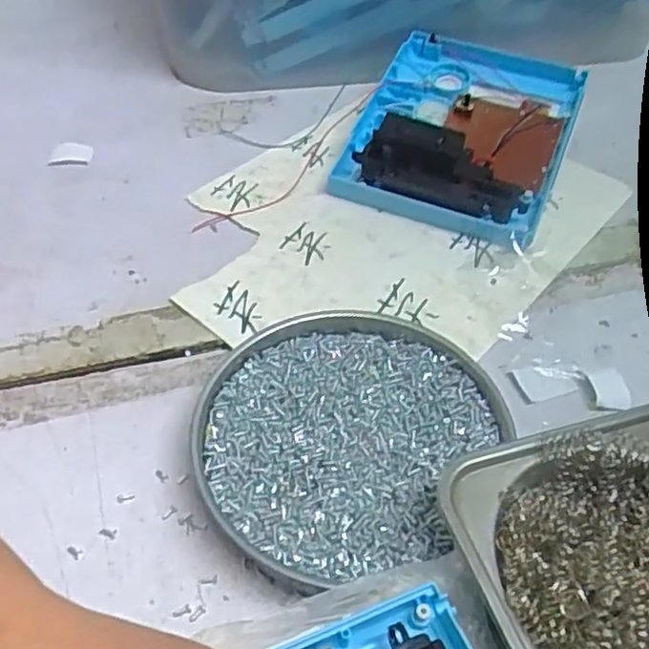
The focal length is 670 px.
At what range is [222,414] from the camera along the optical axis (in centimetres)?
30.3

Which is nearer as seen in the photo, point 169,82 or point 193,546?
point 193,546

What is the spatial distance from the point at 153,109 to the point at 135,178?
0.289ft

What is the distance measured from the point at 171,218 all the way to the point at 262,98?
0.533 feet

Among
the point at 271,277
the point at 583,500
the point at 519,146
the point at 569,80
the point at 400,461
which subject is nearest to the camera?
the point at 583,500

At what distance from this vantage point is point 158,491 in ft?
0.965

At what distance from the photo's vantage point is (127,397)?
0.329m

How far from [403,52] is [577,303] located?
239 millimetres

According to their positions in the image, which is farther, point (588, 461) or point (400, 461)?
point (400, 461)

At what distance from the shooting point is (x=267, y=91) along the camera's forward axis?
1.744ft

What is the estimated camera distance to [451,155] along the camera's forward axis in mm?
406

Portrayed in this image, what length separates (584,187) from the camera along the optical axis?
1.500ft

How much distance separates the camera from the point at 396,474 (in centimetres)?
29.6

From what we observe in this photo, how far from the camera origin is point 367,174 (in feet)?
1.394

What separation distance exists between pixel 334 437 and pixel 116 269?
0.166 m

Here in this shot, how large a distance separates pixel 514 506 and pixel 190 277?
216mm

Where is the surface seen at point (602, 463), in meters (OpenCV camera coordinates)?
(0.110, 0.055, 0.267)

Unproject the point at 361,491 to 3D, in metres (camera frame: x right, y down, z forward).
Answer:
(0.016, 0.071, 0.288)

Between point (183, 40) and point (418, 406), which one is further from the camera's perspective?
point (183, 40)

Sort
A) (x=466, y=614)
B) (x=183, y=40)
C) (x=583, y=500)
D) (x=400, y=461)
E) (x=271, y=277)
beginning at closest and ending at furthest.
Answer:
(x=466, y=614)
(x=583, y=500)
(x=400, y=461)
(x=271, y=277)
(x=183, y=40)

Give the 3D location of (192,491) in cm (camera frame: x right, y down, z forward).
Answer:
(-5.8, 7.3, 29.3)

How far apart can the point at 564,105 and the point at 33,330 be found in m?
0.381

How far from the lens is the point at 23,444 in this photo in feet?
1.011
